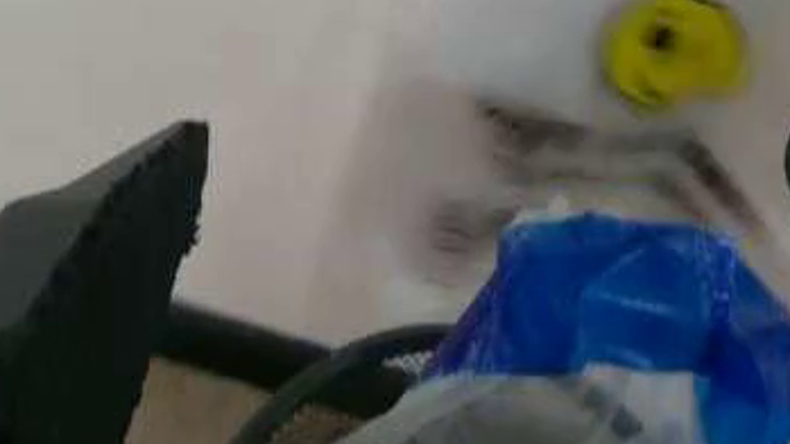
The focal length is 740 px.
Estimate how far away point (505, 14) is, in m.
0.384
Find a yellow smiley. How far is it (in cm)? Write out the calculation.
Position in the image: (673, 48)
Edges: (602, 60), (742, 31)
Span in pixels = √((742 - 602)² + (60 - 31)²) = 143 px
True span ≈ 8.0 cm
Depth = focal length · true span / span in pixels = 740 · 8.0 / 143 = 41.4 cm
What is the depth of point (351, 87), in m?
0.443
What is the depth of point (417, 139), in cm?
40.9
